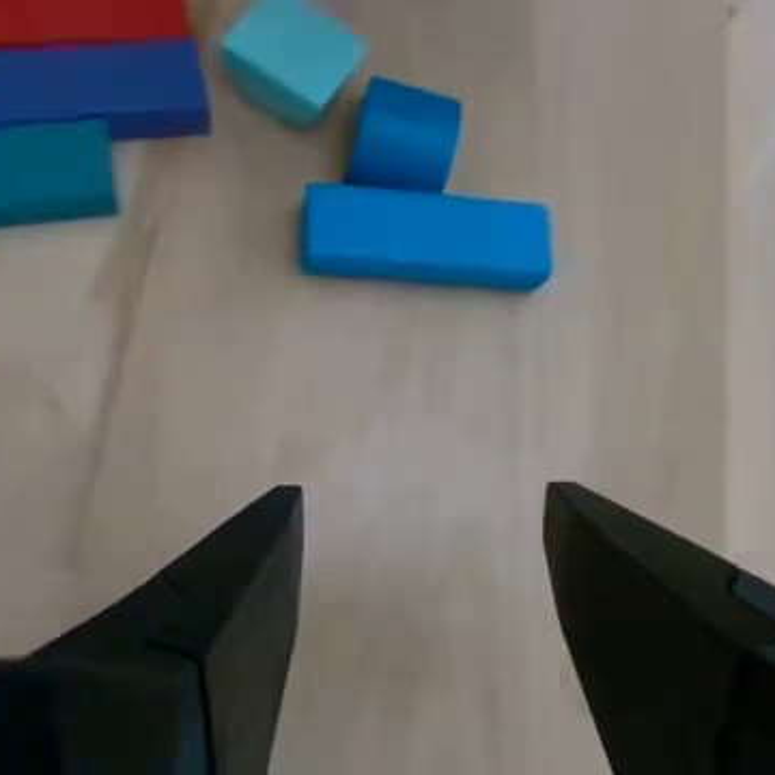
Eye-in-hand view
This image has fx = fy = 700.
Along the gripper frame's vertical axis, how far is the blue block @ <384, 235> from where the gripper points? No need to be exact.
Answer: up by 1 in
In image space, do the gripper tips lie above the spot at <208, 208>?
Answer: no
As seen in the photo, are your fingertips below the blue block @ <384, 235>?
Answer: yes
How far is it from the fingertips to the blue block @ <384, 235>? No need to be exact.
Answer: 5 in
